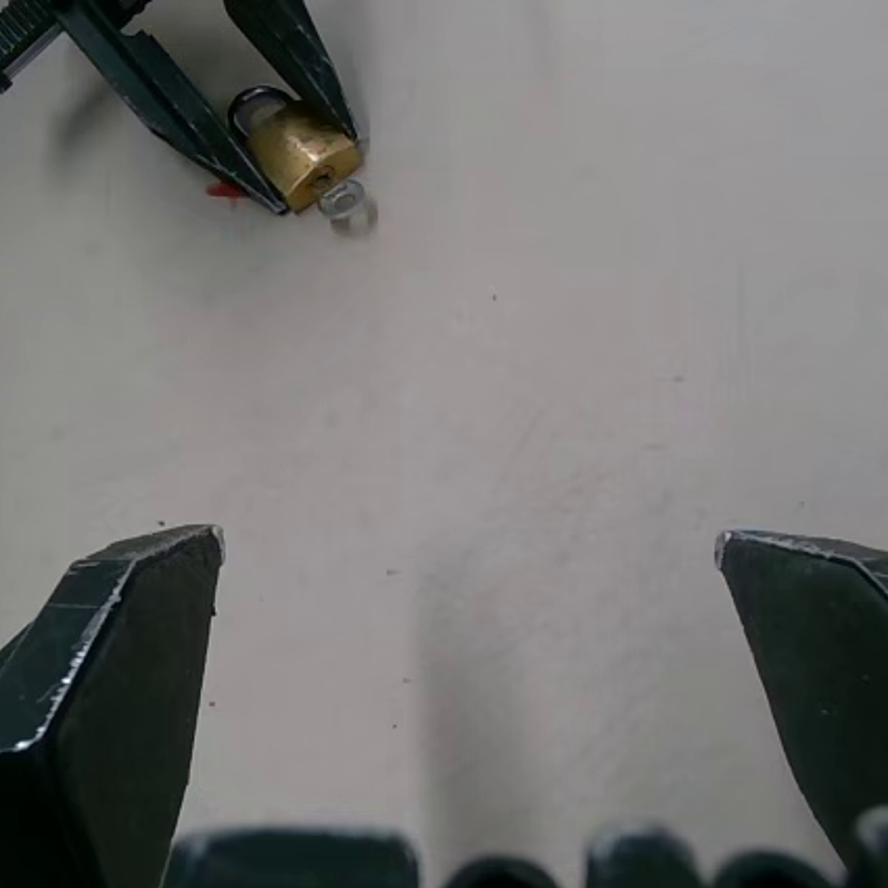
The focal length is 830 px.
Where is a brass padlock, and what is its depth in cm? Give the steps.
Location: (306, 155)
Opposite edges: (257, 164), (318, 117)
Size in the image = √((318 − 257)² + (164 − 117)²) = 77 px
True size ≈ 1.9 cm
Depth = focal length × true size ÷ size in the image = 830 × 1.9 ÷ 77 = 20.5 cm
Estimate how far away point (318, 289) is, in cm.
19.9
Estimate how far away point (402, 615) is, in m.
0.168
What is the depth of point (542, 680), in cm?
15.9
